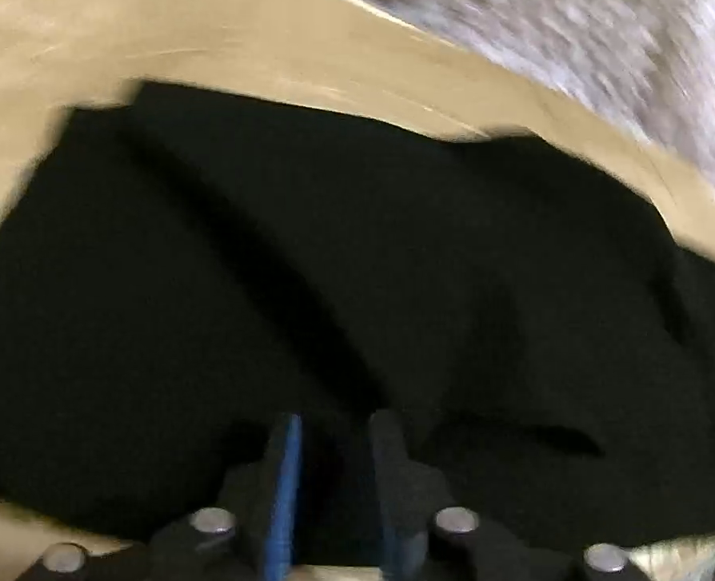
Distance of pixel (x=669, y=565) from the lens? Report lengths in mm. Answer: 182
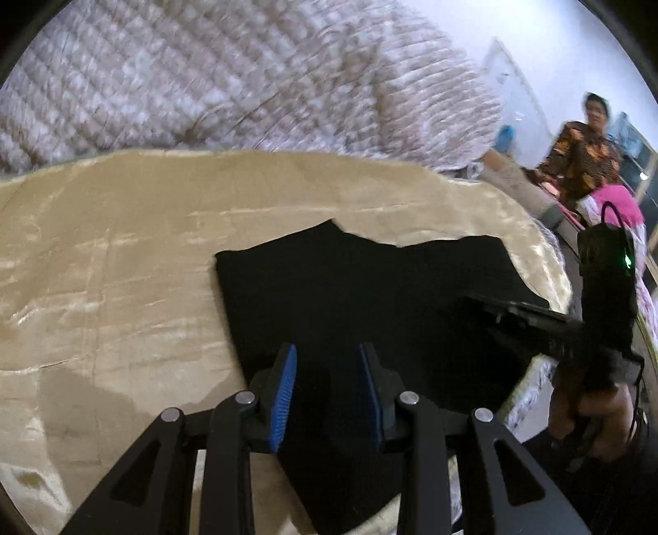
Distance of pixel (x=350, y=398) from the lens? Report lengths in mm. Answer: 144
